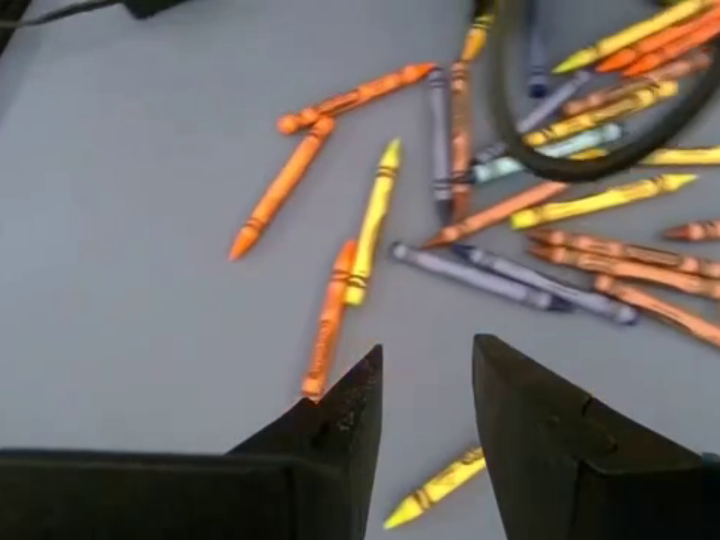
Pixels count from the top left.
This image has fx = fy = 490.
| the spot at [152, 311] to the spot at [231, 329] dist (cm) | 5 |
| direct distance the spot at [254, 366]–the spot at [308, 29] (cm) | 20 |
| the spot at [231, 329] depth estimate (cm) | 25 |
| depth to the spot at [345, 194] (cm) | 26 |
